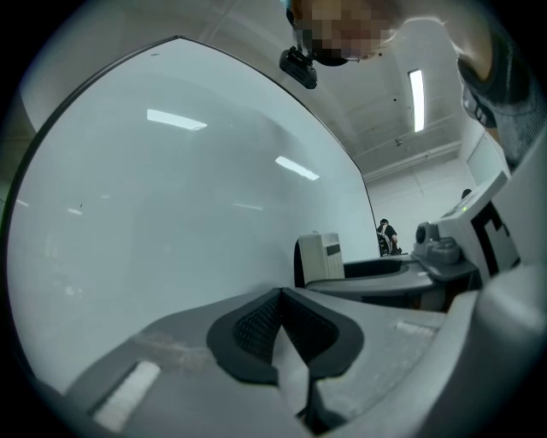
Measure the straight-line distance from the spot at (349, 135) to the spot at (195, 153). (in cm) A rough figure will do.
~342 cm
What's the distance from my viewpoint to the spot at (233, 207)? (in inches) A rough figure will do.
~7 in
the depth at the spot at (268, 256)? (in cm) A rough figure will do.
~19 cm
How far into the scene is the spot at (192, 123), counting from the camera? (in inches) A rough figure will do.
~6 in
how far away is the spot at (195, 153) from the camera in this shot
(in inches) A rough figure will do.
~6 in
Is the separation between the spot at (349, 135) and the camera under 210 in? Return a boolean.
true
